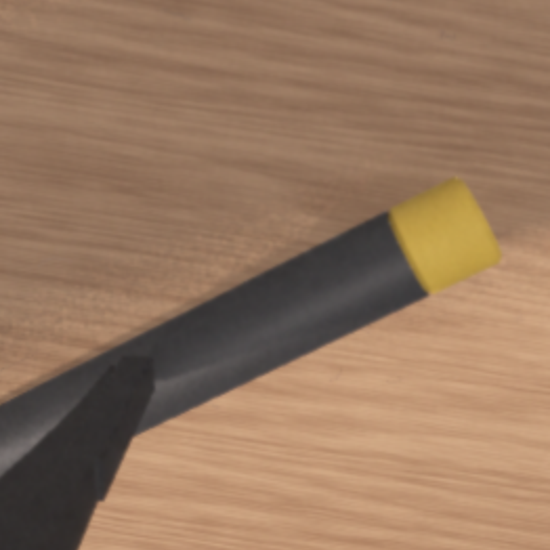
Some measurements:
what depth is the marker at <208, 347> at
A rough figure will do.
It's 12 cm away.
From where the camera is, is the spot at <347, 110> the more distant one compared to the spot at <500, 542>? Return a boolean.
False
the spot at <99, 349> or the spot at <208, 106> nearer to camera
The spot at <208, 106> is nearer the lens.
